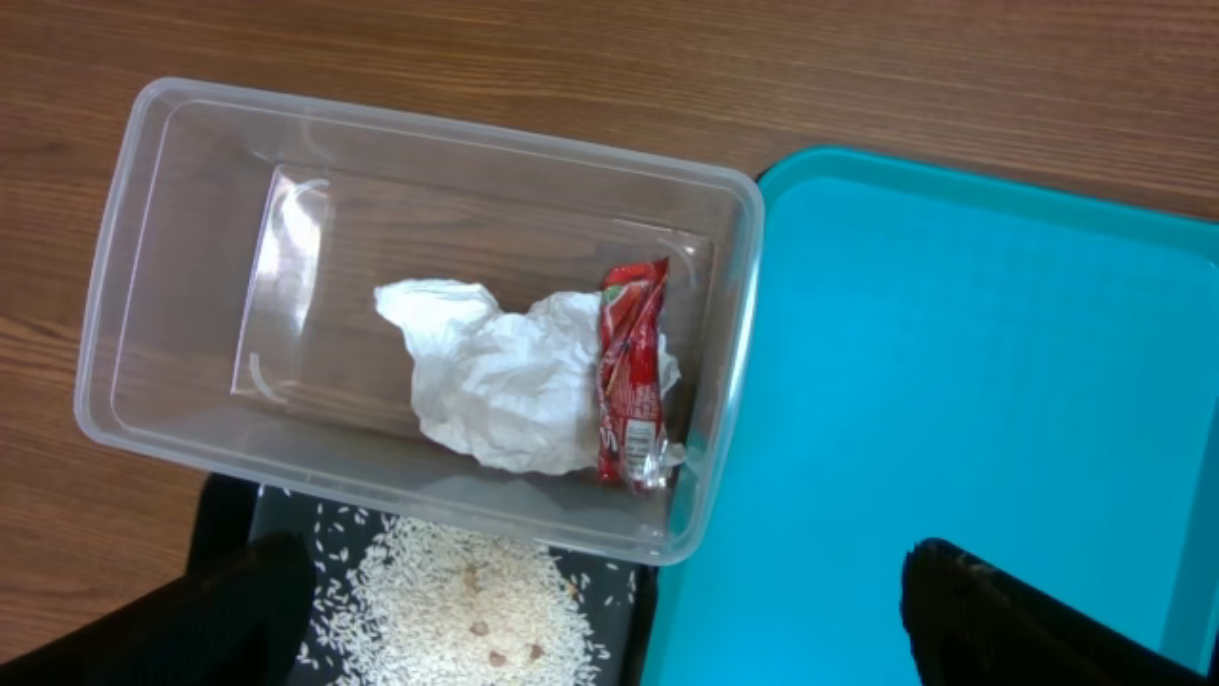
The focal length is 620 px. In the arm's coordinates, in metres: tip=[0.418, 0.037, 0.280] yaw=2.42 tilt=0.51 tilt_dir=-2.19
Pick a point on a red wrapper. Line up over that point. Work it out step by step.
Red wrapper: pixel (633, 441)
Where the gripper would land: (634, 426)
Gap right in the picture ≈ -0.001 m
Gap up in the picture ≈ -0.008 m
Picture right, in the arm's axes = (cos(yaw), sin(yaw)) = (cos(2.42), sin(2.42)) = (-0.751, 0.661)
Picture up, in the arm's axes = (-sin(yaw), cos(yaw)) = (-0.661, -0.751)
Move = gap right × picture right + gap up × picture up = -0.001 × (-0.751, 0.661) + (-0.008) × (-0.661, -0.751) = (0.006, 0.005) m
Target = tip + move = (0.418, 0.037) + (0.006, 0.005) = (0.424, 0.042) m
Distance to move = √(0.006² + 0.005²) = 0.008 m
Lined up before the move (within 0.02 m)? 0.008 < 0.02, so yes
